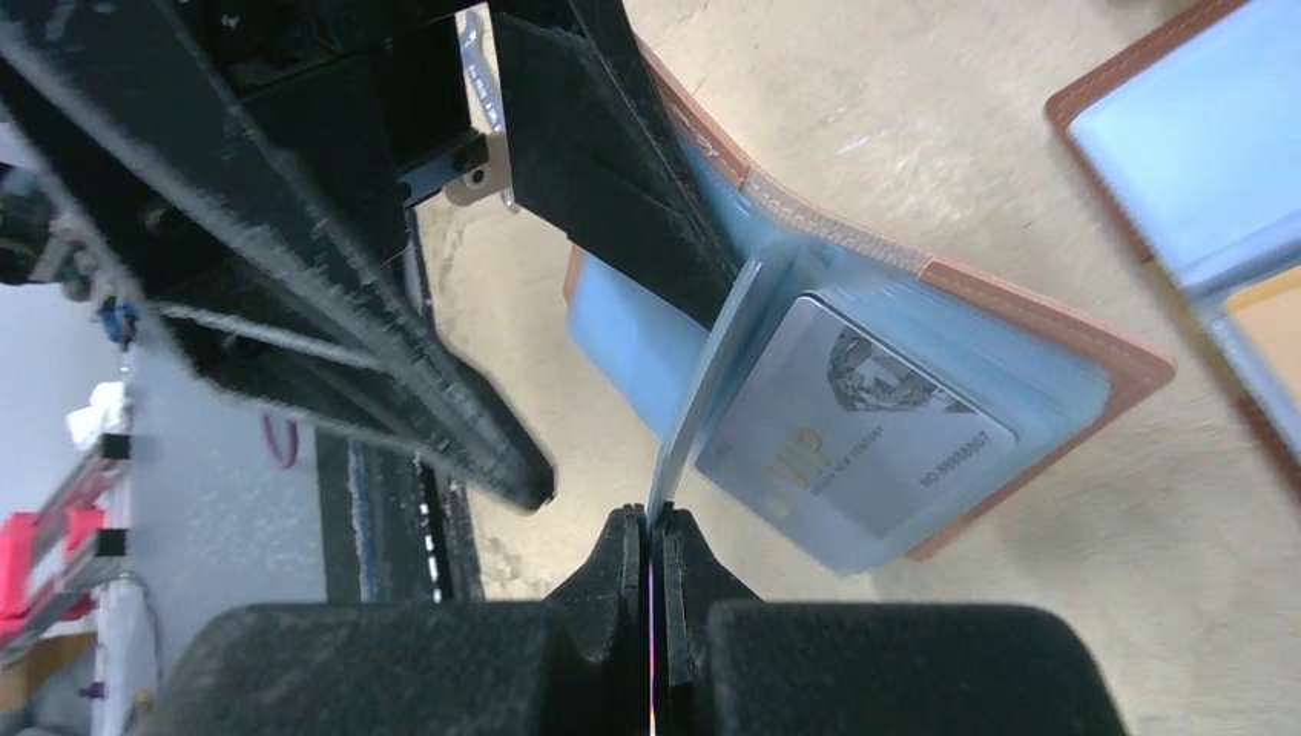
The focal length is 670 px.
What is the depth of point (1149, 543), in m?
0.180
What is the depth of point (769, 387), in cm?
15.4
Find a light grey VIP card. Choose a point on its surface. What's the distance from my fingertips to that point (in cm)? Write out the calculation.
Where the fingertips would meet: pixel (653, 495), depth ≈ 14.8 cm
Light grey VIP card: pixel (847, 440), depth ≈ 15.1 cm
Ahead = object depth - fingertip depth = 15.1 - 14.8 = 0.3 cm
Right of the fingertips ≈ 4.4 cm
Down from the fingertips ≈ -1.2 cm
Total distance = √(ahead² + right² + down²) = √(0.3² + 4.4² + (-1.2)²) = 4.6 cm
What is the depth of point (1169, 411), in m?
0.182
